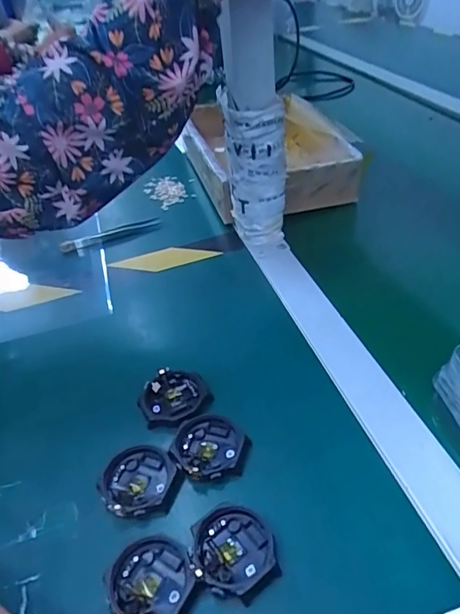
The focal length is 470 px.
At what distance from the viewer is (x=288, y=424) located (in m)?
0.608

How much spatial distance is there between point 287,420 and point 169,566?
0.342 metres

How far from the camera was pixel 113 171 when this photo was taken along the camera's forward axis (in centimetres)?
37.4

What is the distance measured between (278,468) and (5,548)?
14.44 inches

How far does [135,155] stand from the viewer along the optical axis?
0.377 meters

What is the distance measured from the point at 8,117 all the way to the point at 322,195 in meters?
0.362

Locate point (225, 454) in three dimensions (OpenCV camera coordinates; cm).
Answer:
(-0.3, 10.6, 33.9)

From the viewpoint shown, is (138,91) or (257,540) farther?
(138,91)

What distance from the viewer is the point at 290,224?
588mm

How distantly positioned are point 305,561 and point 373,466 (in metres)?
0.141

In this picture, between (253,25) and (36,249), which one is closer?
(253,25)

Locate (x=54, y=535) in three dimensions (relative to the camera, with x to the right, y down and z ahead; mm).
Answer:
(-115, 150, 309)

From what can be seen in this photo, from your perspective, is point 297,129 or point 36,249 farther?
point 297,129

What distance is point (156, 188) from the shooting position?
684 mm

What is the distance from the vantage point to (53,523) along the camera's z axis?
0.316m

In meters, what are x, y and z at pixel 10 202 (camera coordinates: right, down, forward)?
(-0.167, -0.079, 0.359)

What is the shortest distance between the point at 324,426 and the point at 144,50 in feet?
1.535

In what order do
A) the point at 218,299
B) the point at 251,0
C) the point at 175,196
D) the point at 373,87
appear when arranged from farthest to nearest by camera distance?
the point at 373,87 > the point at 175,196 > the point at 218,299 > the point at 251,0

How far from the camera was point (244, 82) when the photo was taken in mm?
446

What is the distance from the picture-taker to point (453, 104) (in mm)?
788

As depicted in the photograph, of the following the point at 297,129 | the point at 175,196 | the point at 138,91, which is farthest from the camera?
the point at 297,129

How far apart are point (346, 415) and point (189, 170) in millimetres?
492

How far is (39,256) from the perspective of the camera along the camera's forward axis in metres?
0.604
